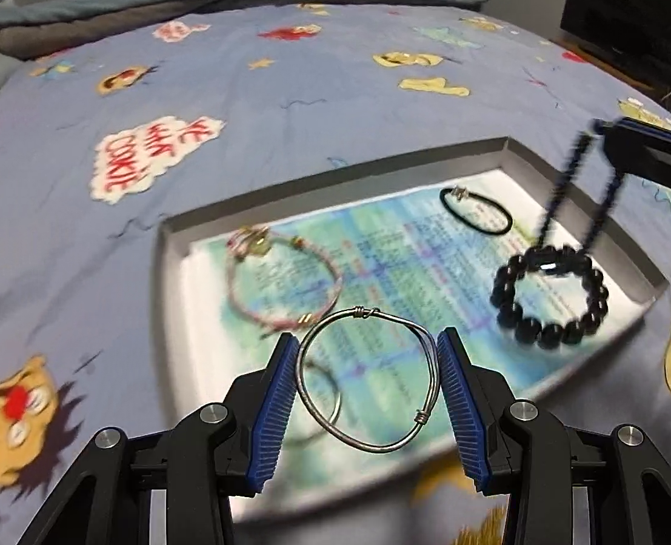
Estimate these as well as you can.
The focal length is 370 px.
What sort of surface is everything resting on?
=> Everything rests on a blue-grey fabric, like a bedspread, printed with colourful cartoon figures.
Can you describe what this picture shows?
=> A gripper with blue-padded fingers holds a thin metal bangle over a shallow grey-rimmed tray containing other bracelets, while a second gripper at the right is by a black beaded bracelet.
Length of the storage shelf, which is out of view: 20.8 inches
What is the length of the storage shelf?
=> The storage shelf is 20.8 inches long.
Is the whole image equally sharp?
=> No, parts of it are blurry, including the near edge of the tray and some of the fabric.
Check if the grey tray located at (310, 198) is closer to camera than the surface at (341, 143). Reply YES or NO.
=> YES
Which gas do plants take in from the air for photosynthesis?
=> Carbon dioxide
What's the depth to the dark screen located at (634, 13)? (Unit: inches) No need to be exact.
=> 33 inches
